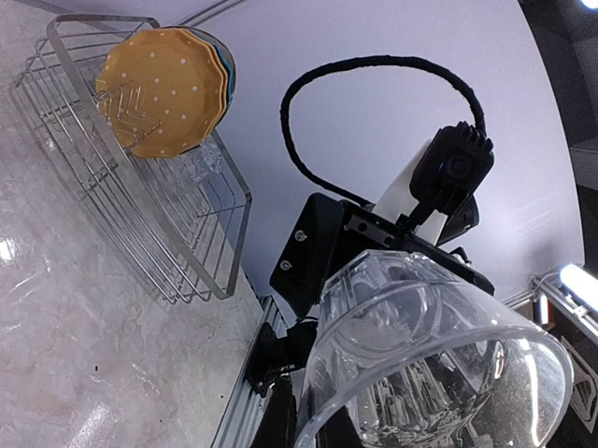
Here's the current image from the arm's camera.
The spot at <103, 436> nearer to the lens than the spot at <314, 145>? yes
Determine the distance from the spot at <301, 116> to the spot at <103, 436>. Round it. 71 centimetres
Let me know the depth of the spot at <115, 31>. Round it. 52 centimetres
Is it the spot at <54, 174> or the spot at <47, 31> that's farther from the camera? the spot at <54, 174>
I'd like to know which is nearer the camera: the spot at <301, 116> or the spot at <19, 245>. the spot at <19, 245>
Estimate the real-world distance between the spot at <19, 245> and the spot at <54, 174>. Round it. 11 centimetres
